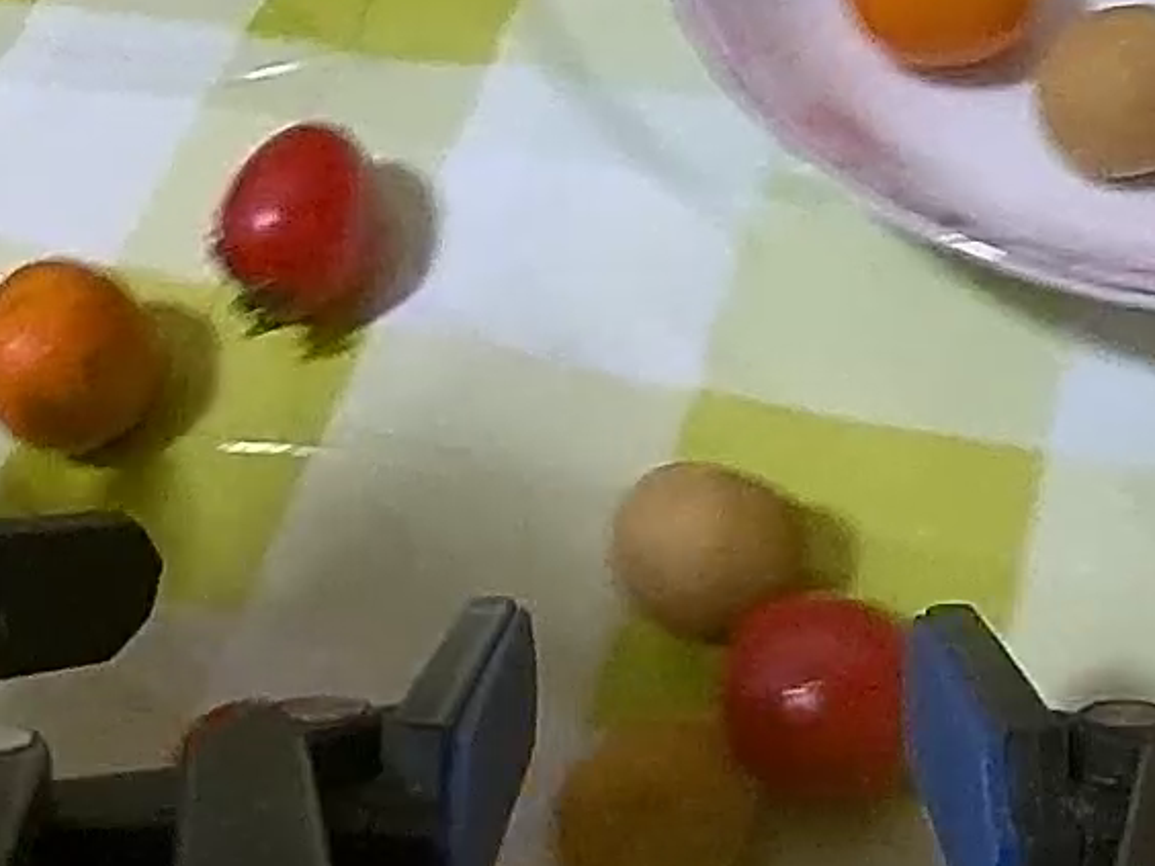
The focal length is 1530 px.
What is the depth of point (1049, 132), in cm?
23.8
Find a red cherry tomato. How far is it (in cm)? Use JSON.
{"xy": [807, 670], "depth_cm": 18.9}
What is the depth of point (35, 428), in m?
0.231
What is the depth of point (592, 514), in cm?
23.0
